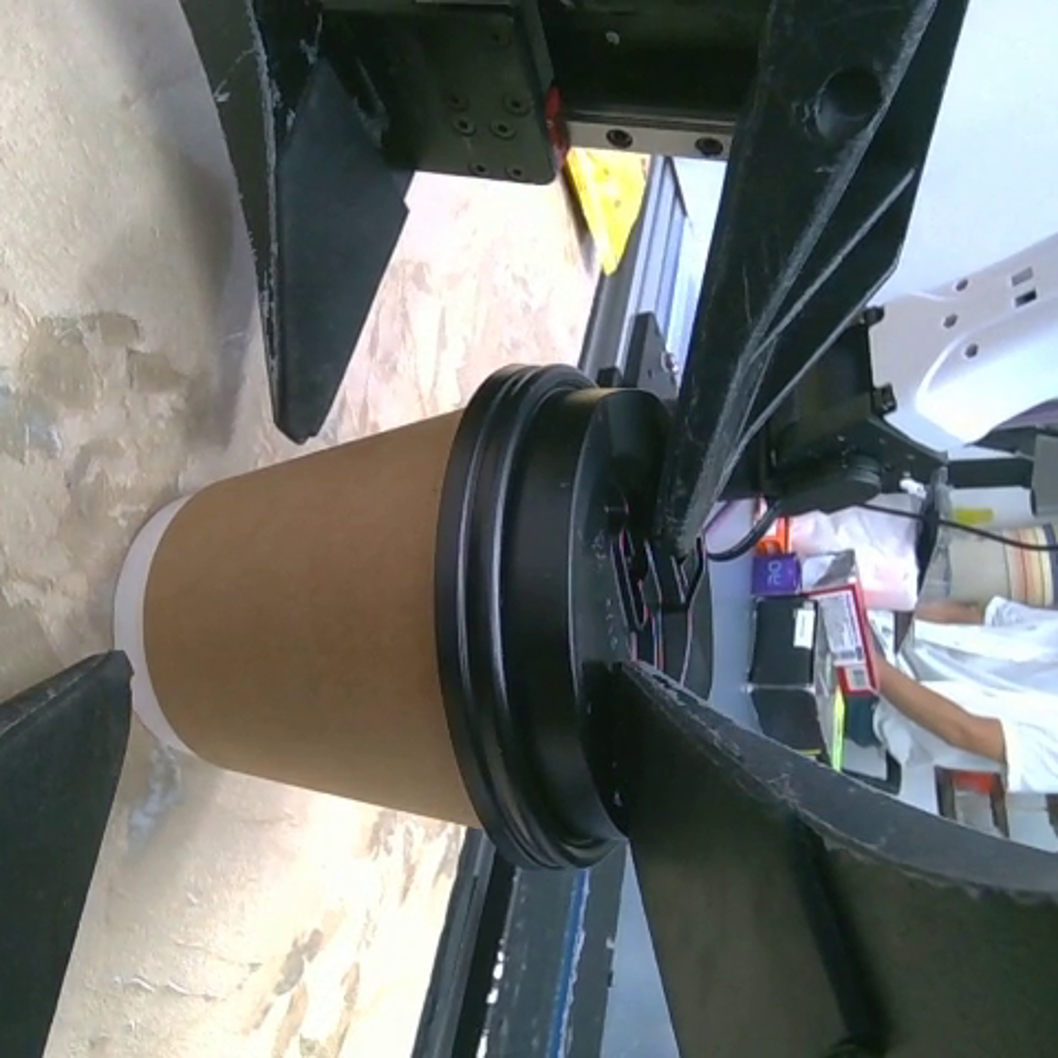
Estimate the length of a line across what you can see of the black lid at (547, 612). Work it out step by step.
Real size ≈ 7.9 cm
Endpoints: (536, 865), (558, 370)
Apparent size = √((558 − 536)² + (865 − 370)²) = 495 px
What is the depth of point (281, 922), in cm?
21.4
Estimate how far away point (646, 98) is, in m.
0.181
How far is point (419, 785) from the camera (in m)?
0.136
